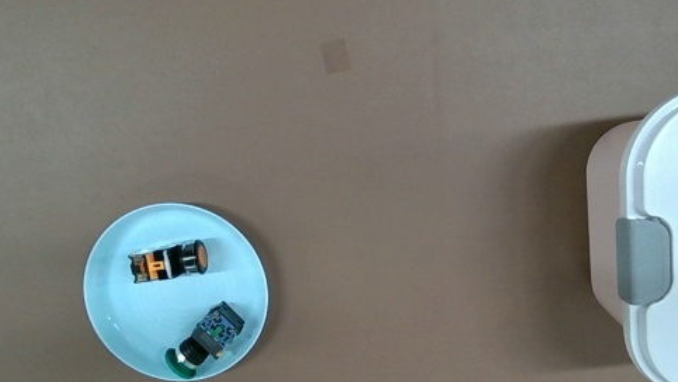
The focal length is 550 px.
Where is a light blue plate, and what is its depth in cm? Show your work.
Position in the image: (141, 319)
Edge pixels: (84, 292), (267, 292)
Span in pixels = 267 - 84 = 183 px
Physical span ≈ 18.4 cm
Distance from the camera = focal length * physical span / span in pixels = 550 * 18.4 / 183 = 55.3 cm
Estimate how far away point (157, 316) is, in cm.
56.3
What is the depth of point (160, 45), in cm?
51.8
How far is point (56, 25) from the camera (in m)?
0.52
